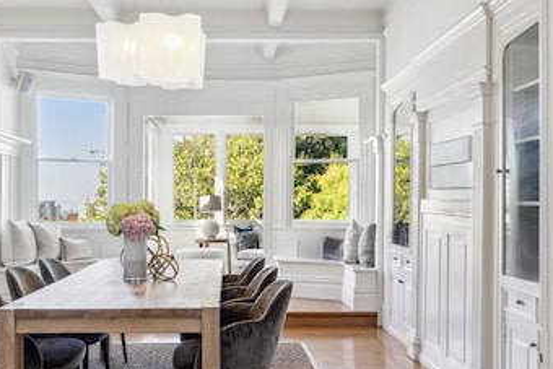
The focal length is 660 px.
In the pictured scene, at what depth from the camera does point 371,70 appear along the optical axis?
7.57 m

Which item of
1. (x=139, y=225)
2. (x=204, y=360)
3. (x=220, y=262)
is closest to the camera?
(x=204, y=360)

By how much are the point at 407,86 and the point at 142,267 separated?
300 cm

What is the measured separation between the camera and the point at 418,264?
523 cm

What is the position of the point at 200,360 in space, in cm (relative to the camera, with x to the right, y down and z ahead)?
(-35, 81, 299)

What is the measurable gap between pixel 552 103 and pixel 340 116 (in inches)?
264

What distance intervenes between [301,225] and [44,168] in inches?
123

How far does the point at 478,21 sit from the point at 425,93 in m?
1.10

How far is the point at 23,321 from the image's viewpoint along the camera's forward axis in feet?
9.04

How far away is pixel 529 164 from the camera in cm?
344

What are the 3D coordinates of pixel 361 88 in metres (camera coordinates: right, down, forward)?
(0.98, -1.10, 7.68)

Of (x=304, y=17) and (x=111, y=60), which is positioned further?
(x=304, y=17)

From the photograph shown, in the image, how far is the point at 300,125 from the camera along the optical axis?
8.19 m

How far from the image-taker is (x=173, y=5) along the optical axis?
20.8ft

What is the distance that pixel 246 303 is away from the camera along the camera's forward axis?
12.5ft

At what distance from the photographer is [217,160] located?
873cm

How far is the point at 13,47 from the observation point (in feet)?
23.2

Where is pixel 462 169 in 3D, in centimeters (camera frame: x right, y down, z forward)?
(121, -9, 434)

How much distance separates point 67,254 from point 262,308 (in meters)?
4.31

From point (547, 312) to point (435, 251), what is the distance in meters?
3.45

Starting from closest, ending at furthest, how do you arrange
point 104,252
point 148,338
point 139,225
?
1. point 139,225
2. point 148,338
3. point 104,252

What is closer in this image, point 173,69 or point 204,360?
point 204,360
